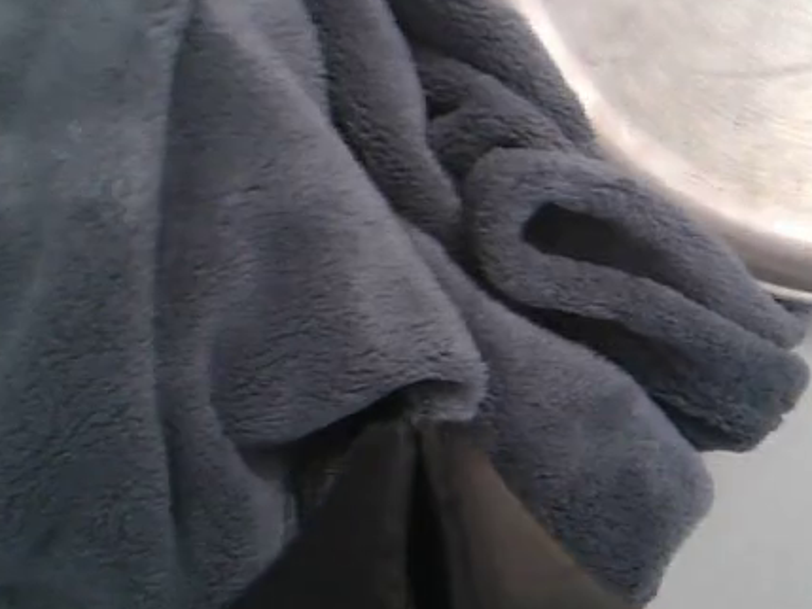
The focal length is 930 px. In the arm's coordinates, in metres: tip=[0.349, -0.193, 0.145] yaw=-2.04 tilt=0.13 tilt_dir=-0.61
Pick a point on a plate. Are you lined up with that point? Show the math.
Plate: at (714, 40)
Where the gripper would land: (406, 336)
Error right in the picture: about 0.089 m
Error up in the picture: about 0.065 m
Picture right, in the arm's axes = (cos(yaw), sin(yaw)) = (cos(-2.04), sin(-2.04)) = (-0.452, -0.892)
Picture up, in the arm's axes = (-sin(yaw), cos(yaw)) = (0.892, -0.452)
Move = error right * picture right + error up * picture up = 0.089 * (-0.452, -0.892) + 0.065 * (0.892, -0.452) = (0.018, -0.109) m
New position = tip + move = (0.349, -0.193) + (0.018, -0.109) = (0.367, -0.302) m
Distance to move = sqrt(0.018^2 + (-0.109)^2) = 0.110 m
Lined up (within 0.02 m)? 0.110 >= 0.02, so no
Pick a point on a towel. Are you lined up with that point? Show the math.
Towel: at (91, 248)
Where the gripper would land: (406, 336)
Error right in the picture: about -0.065 m
Error up in the picture: about 0.021 m
Picture right, in the arm's axes = (cos(yaw), sin(yaw)) = (cos(-2.04), sin(-2.04)) = (-0.452, -0.892)
Picture up, in the arm's axes = (-sin(yaw), cos(yaw)) = (0.892, -0.452)
Move = error right * picture right + error up * picture up = -0.065 * (-0.452, -0.892) + 0.021 * (0.892, -0.452) = (0.048, 0.048) m
New position = tip + move = (0.349, -0.193) + (0.048, 0.048) = (0.397, -0.145) m
Distance to move = sqrt(0.048^2 + 0.048^2) = 0.068 m
Lined up (within 0.02 m)? 0.068 >= 0.02, so no
